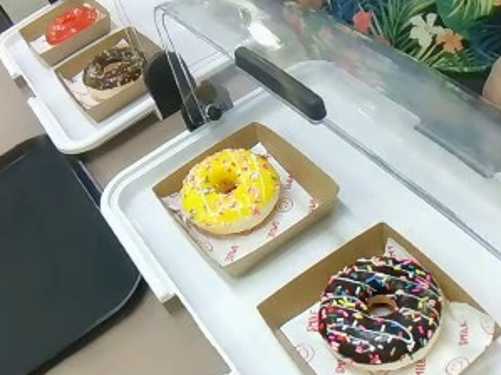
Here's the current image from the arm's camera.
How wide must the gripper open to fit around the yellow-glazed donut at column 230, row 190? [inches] around 3.7 in
